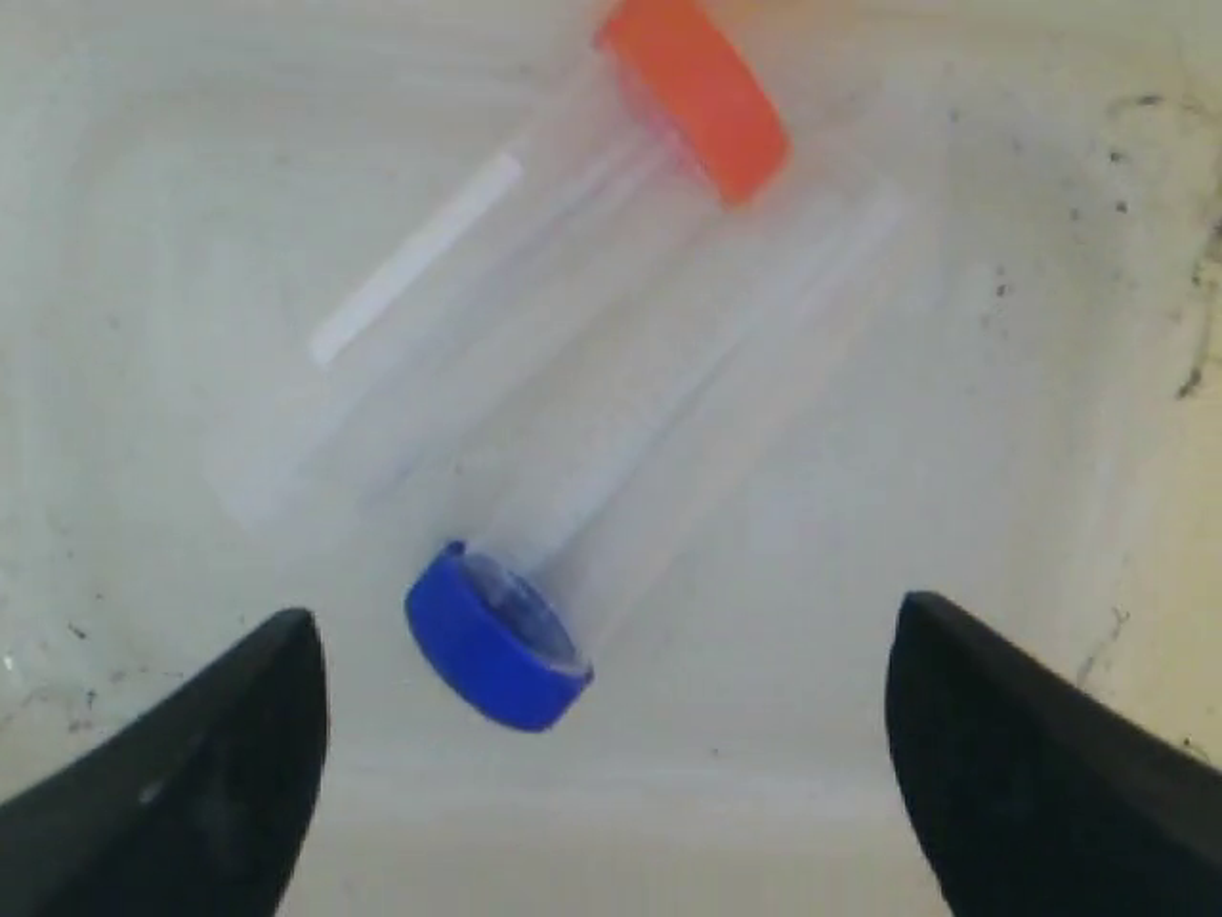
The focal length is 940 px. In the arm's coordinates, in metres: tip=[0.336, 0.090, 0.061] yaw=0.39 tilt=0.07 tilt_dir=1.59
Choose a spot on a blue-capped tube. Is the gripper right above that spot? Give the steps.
Blue-capped tube: at (632, 497)
Where the gripper would land: (594, 500)
Error right in the image ≈ 0.007 m
Error up in the image ≈ 0.000 m
Image right, in the arm's axes = (cos(yaw), sin(yaw)) = (cos(0.39), sin(0.39)) = (0.925, 0.380)
Image up, in the arm's axes = (-sin(yaw), cos(yaw)) = (-0.380, 0.925)
Move = error right · image right + error up · image up = 0.007 · (0.925, 0.380) + 0.000 · (-0.380, 0.925) = (0.006, 0.003) m
New position = tip + move = (0.336, 0.090) + (0.006, 0.003) = (0.342, 0.093) m
Length of the move = √(0.006² + 0.003²) = 0.007 m
Lined up (within 0.02 m)? 0.007 < 0.02, so yes
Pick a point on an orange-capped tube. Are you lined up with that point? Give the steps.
Orange-capped tube: at (573, 211)
Where the gripper would land: (594, 500)
Error right in the image ≈ -0.005 m
Error up in the image ≈ 0.053 m
Image right, in the arm's axes = (cos(yaw), sin(yaw)) = (cos(0.39), sin(0.39)) = (0.925, 0.380)
Image up, in the arm's axes = (-sin(yaw), cos(yaw)) = (-0.380, 0.925)
Move = error right · image right + error up · image up = -0.005 · (0.925, 0.380) + 0.053 · (-0.380, 0.925) = (-0.025, 0.047) m
New position = tip + move = (0.336, 0.090) + (-0.025, 0.047) = (0.311, 0.137) m
Length of the move = √((-0.025)² + 0.047²) = 0.053 m
Lined up (within 0.02 m)? 0.053 ≥ 0.02, so no
